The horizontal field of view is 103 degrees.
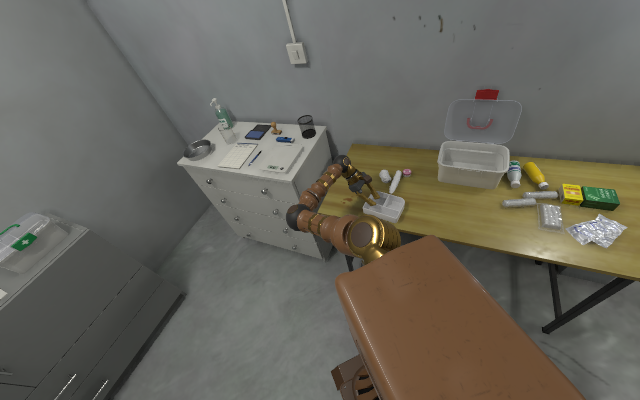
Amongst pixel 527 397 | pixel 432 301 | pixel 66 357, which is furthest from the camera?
pixel 66 357

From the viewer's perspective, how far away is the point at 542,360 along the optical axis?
0.357 m

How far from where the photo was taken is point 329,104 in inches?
52.66

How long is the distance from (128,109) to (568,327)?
2913mm

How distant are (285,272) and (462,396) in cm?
159.5

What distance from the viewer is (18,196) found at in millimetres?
1343

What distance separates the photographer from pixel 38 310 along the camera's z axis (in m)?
1.148

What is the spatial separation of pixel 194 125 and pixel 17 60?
2.879 ft

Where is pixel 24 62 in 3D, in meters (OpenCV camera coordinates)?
(-1.493, -0.695, 1.286)

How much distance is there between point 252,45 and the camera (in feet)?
4.119

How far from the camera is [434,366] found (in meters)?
0.375

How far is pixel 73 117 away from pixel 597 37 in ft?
7.885

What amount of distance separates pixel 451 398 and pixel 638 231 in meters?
1.014

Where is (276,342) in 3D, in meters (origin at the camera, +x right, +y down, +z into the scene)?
(-0.265, 0.869, 1.552)

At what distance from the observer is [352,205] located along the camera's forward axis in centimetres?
116.4

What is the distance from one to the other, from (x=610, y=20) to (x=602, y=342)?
55.97 inches

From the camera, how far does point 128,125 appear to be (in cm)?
175.3

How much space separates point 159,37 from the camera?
4.727 ft

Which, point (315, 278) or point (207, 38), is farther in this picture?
point (315, 278)

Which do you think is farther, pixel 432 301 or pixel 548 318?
pixel 548 318

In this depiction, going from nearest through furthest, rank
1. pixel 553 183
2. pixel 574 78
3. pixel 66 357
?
1. pixel 574 78
2. pixel 553 183
3. pixel 66 357

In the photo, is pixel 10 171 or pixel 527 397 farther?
pixel 10 171

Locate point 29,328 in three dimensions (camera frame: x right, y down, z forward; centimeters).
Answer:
(-129.1, 57.1, 113.1)
